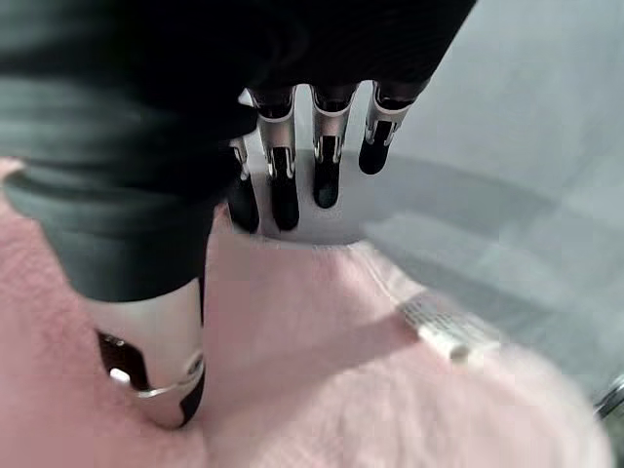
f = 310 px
The 3D distance between pixel (194, 232) and pixel (84, 35) comes to 1.4 inches.
From the lens, pixel (194, 232) is about 2.6 inches away.
The real-world distance between pixel (46, 240) and pixel (345, 112) is approximately 4.7 inches.
